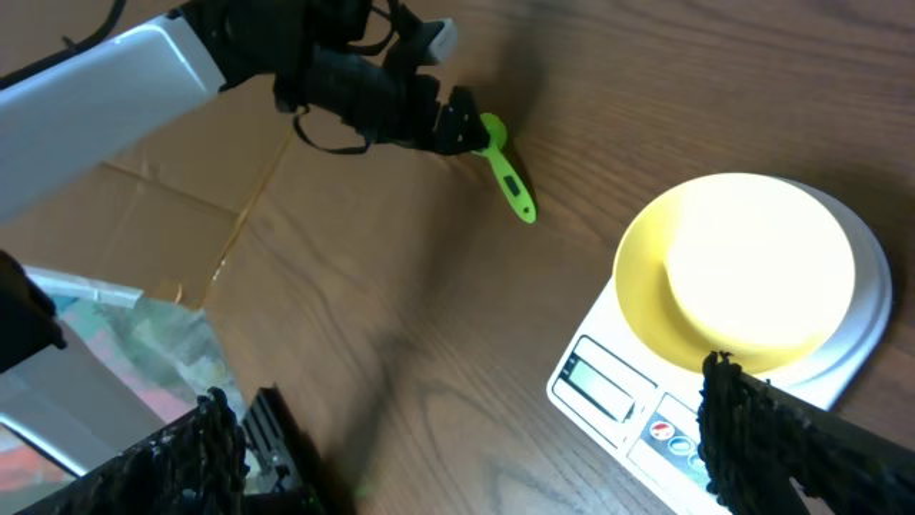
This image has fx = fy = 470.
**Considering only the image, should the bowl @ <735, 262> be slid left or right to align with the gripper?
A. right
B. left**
B

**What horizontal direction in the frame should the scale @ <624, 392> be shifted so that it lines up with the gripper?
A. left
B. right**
A

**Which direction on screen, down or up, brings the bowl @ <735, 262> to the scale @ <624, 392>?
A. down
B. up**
A

